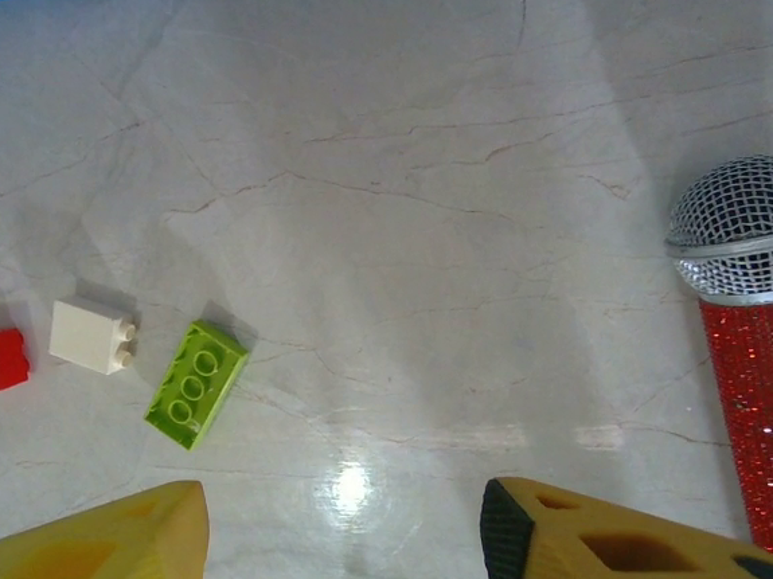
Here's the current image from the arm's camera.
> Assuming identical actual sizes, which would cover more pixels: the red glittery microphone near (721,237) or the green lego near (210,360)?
the red glittery microphone
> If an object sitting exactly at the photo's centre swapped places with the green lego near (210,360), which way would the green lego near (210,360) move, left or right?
right
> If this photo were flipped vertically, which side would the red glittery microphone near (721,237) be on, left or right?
right
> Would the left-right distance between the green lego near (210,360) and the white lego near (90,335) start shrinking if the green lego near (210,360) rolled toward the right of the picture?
no
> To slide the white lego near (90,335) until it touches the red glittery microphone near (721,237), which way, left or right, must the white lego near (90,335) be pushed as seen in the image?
right
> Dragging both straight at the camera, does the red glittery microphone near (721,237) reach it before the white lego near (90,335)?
yes
